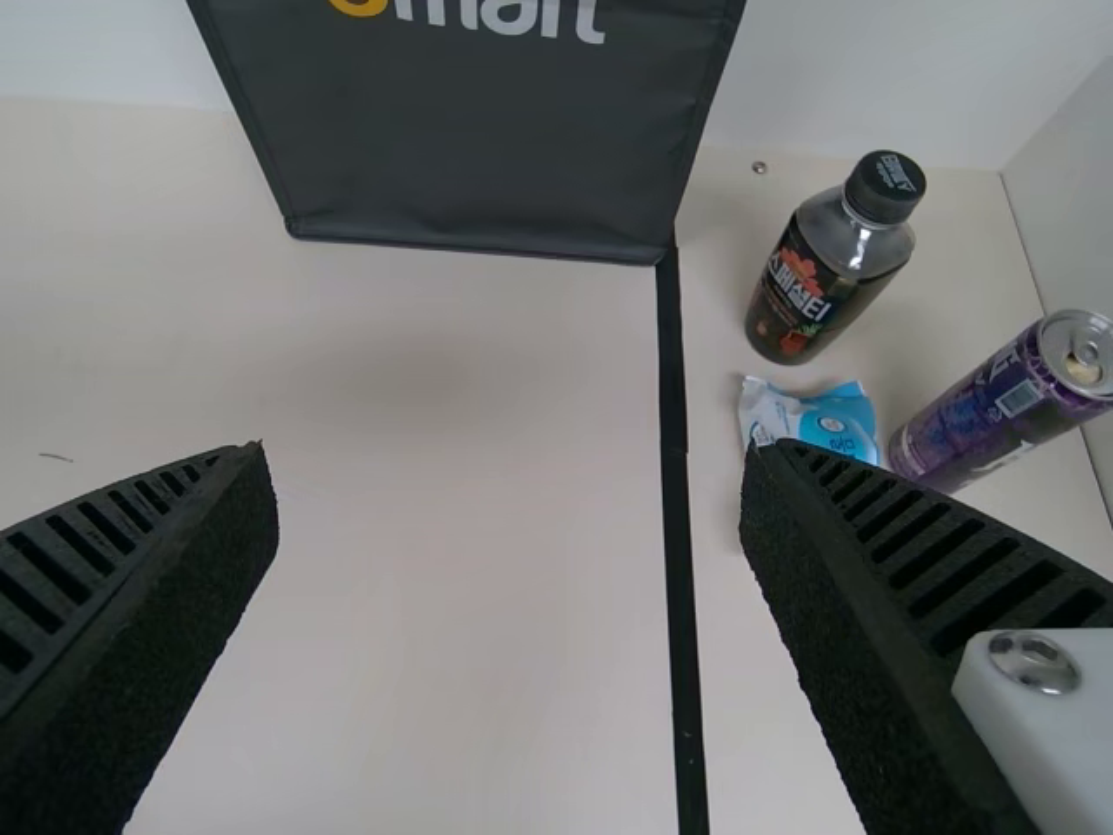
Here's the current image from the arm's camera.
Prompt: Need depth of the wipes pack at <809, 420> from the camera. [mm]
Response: Its depth is about 430mm.

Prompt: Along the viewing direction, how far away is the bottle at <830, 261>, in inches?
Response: Depth: 16.1in.

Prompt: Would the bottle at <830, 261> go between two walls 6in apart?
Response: Yes.

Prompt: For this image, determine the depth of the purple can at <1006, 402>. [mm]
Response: That's 376mm.

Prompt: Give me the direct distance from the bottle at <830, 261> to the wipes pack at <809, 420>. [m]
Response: Best guess: 0.098m.

